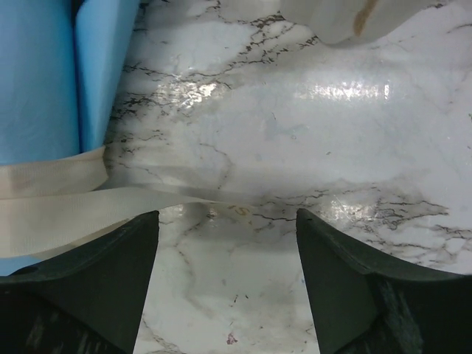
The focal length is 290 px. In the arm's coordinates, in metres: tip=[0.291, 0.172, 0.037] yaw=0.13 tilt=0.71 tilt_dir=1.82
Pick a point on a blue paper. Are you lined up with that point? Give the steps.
Blue paper: pixel (104, 21)
Where the gripper would land, going straight down: (232, 205)
Offset right in the picture ≈ -0.050 m
Offset up in the picture ≈ 0.092 m
Picture right, in the arm's axes = (cos(yaw), sin(yaw)) = (cos(0.13), sin(0.13)) = (0.992, 0.130)
Picture up, in the arm's axes = (-sin(yaw), cos(yaw)) = (-0.130, 0.992)
Move = offset right × picture right + offset up × picture up = -0.050 × (0.992, 0.130) + 0.092 × (-0.130, 0.992) = (-0.062, 0.085) m
New position = tip + move = (0.291, 0.172) + (-0.062, 0.085) = (0.229, 0.257) m
Length of the move = √((-0.062)² + 0.085²) = 0.105 m
Lined up (within 0.02 m)? 0.105 ≥ 0.02, so no
